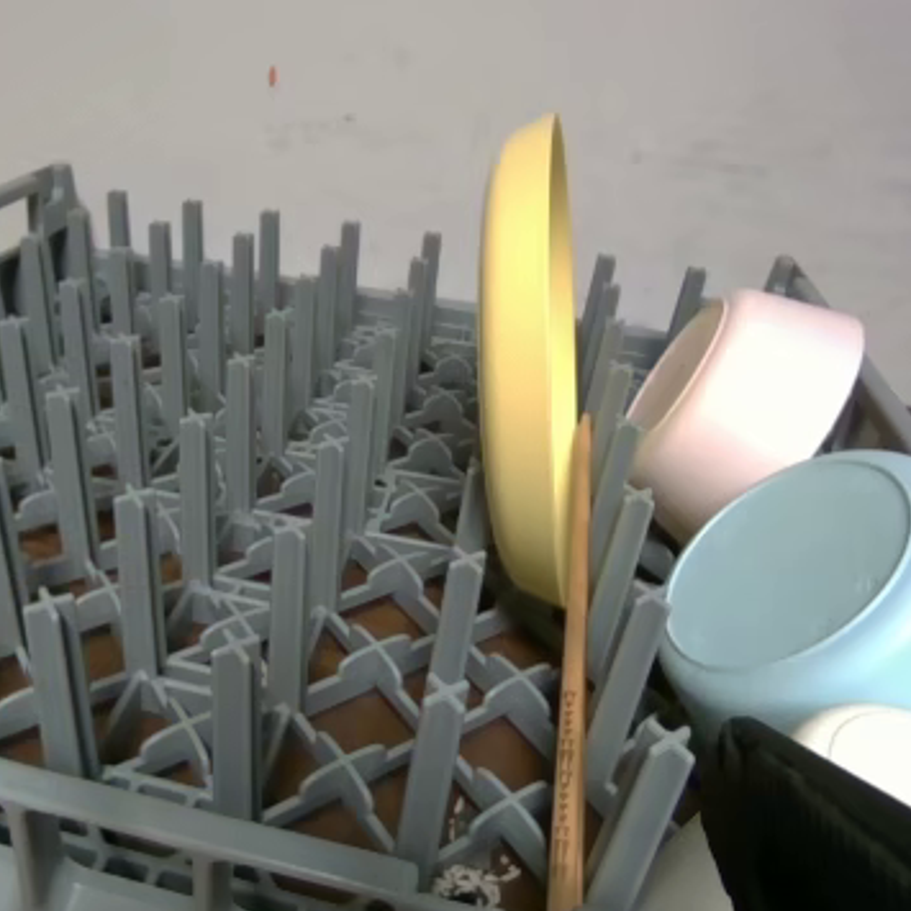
Looking at the image, does the chopstick at (568, 694) sit to the right of the end effector? -> Yes
What advance is still needed to bring the fingertips level with the chopstick at (568, 694)? -> Approx. 13.4 centimetres
